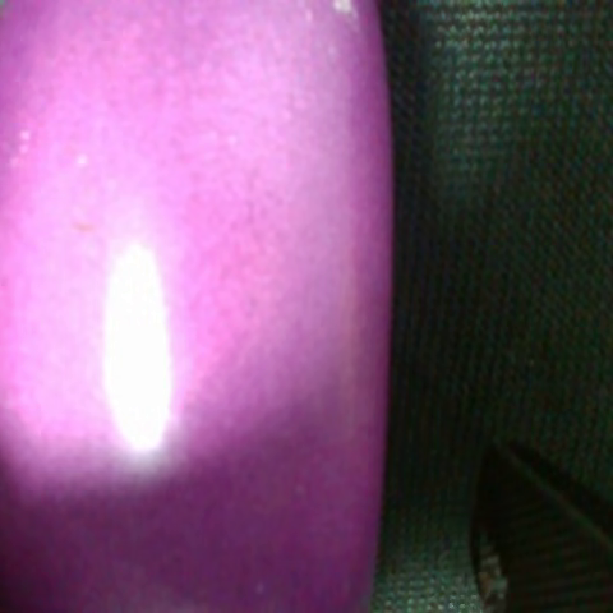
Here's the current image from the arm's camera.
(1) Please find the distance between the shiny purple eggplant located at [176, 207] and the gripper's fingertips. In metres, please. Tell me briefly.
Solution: Something like 0.063 meters.
